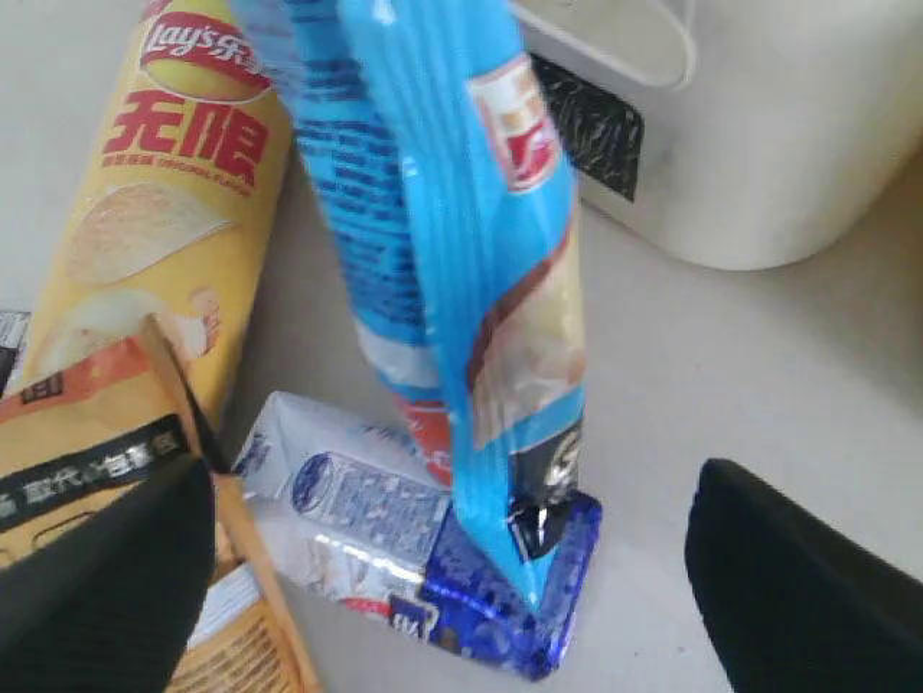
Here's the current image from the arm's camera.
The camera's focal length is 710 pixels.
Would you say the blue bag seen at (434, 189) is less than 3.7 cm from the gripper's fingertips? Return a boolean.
false
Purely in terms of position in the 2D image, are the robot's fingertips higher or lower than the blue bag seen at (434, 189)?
lower
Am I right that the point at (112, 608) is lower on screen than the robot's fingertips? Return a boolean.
true
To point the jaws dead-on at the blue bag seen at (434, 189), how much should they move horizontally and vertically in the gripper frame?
left: 0.3 cm, up: 5.1 cm
